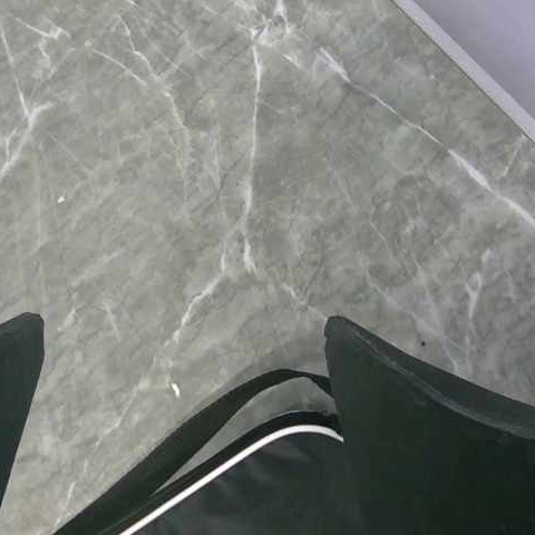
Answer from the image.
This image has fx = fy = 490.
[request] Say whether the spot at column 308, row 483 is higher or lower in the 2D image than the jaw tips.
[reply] lower
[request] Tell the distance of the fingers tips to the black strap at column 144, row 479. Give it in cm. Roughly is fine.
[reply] about 16 centimeters
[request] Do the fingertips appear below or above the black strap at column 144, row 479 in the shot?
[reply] above
